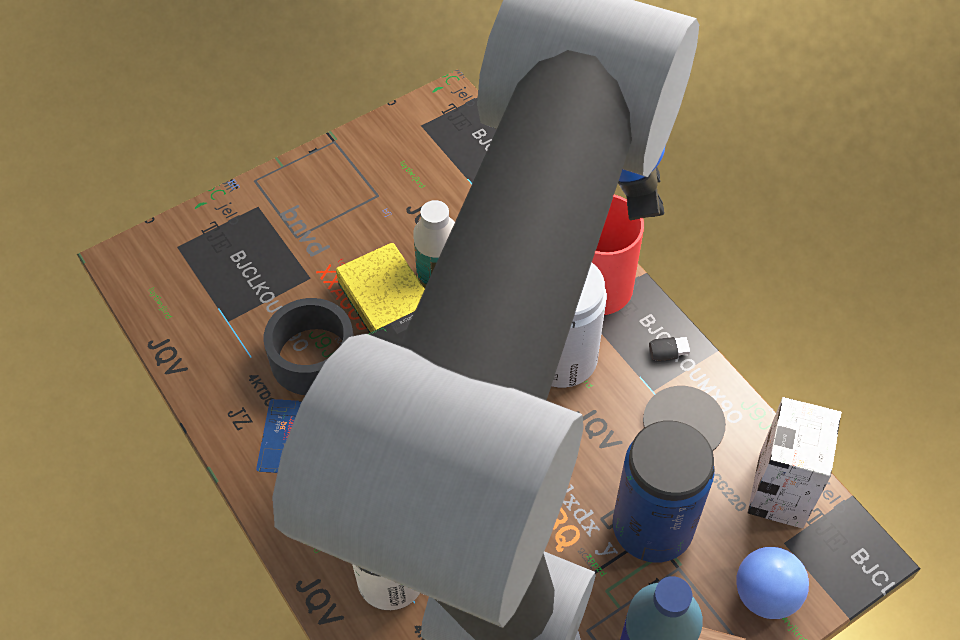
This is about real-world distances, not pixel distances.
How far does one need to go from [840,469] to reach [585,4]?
1.690 meters

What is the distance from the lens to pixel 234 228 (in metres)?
1.415

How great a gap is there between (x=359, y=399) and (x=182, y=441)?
6.036ft

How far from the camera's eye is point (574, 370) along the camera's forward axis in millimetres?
1258

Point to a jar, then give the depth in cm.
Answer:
(663, 490), 105.5 cm

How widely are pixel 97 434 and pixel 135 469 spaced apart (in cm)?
11.3

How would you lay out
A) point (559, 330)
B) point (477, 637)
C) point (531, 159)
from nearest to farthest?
point (559, 330) → point (531, 159) → point (477, 637)

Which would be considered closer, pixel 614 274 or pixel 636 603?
pixel 636 603

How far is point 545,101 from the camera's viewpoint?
701 mm

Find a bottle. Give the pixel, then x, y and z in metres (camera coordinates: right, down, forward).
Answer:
[663, 613], at (0.149, 0.238, 0.971)

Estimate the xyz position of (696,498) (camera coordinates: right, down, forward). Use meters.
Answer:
(0.193, 0.159, 1.071)

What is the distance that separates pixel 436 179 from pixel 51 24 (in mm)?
1860

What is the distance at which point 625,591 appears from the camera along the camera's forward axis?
1165 millimetres

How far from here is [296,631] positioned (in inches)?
82.08

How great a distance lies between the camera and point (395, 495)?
0.521 meters

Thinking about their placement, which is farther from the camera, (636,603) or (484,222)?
(636,603)

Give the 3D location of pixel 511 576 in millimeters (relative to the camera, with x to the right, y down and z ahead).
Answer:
(14, 112, 523)

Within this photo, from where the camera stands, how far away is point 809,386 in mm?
2348

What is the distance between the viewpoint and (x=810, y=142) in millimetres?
2696
